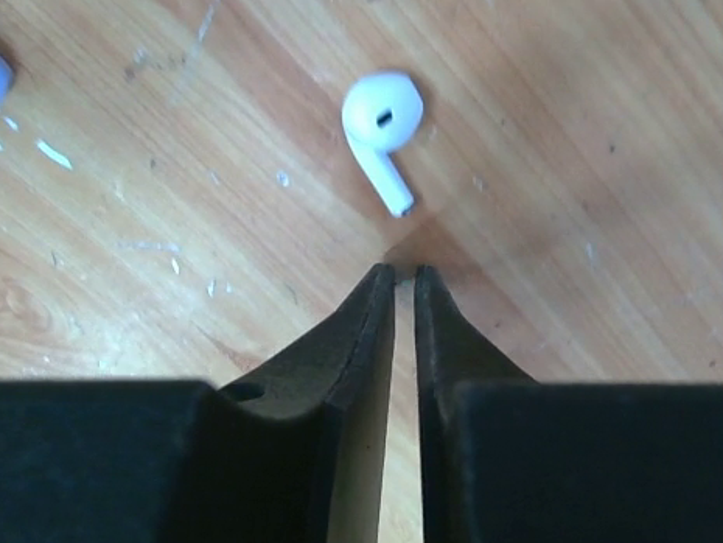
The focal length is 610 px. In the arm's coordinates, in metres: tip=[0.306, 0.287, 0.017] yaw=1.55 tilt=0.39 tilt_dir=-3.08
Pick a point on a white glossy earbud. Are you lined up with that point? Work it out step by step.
White glossy earbud: pixel (381, 111)
Where the gripper would land: (405, 274)
Error right in the image ≈ -0.004 m
Error up in the image ≈ 0.045 m
Image right, in the arm's axes = (cos(yaw), sin(yaw)) = (cos(1.55), sin(1.55)) = (0.021, 1.000)
Image up, in the arm's axes = (-sin(yaw), cos(yaw)) = (-1.000, 0.021)
Move = error right · image right + error up · image up = -0.004 · (0.021, 1.000) + 0.045 · (-1.000, 0.021) = (-0.045, -0.003) m
Target = tip + move = (0.306, 0.287) + (-0.045, -0.003) = (0.261, 0.284) m
Distance to move = √((-0.045)² + (-0.003)²) = 0.045 m
Lined up (within 0.02 m)? 0.045 ≥ 0.02, so no
